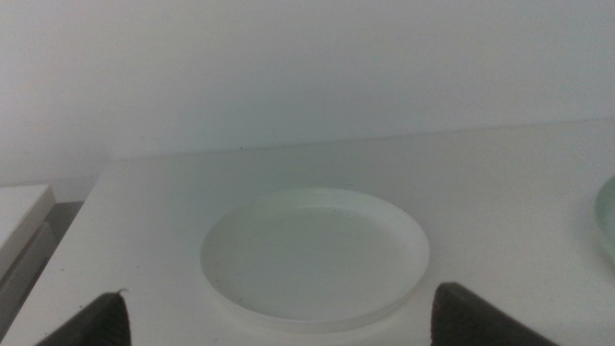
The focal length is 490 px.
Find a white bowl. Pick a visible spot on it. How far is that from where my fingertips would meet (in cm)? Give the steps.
Where the fingertips would meet: pixel (285, 318), depth ≈ 11.9 cm
White bowl: pixel (314, 255), depth ≈ 41.4 cm
Forward = object depth - fingertip depth = 41.4 - 11.9 = 29.5 cm
Right of the fingertips ≈ 3.3 cm
Down from the fingertips ≈ 1.8 cm
Total distance = √(forward² + right² + down²) = √(29.5² + 3.3² + 1.8²) = 29.7 cm
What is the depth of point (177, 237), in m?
0.46
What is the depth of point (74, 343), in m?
0.09
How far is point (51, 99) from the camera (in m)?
0.59
